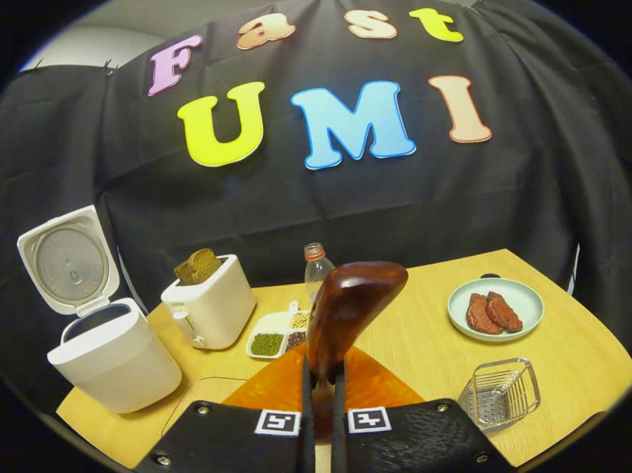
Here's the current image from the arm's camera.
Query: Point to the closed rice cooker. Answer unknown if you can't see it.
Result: unknown
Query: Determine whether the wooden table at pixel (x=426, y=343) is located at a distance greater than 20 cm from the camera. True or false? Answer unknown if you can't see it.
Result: True
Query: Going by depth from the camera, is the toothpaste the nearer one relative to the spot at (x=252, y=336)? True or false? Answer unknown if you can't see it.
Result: unknown
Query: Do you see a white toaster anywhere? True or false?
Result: True
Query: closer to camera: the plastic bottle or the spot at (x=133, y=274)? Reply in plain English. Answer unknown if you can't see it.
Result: Checking the plastic bottle against the spot at (x=133, y=274), the one with less depth is the plastic bottle.
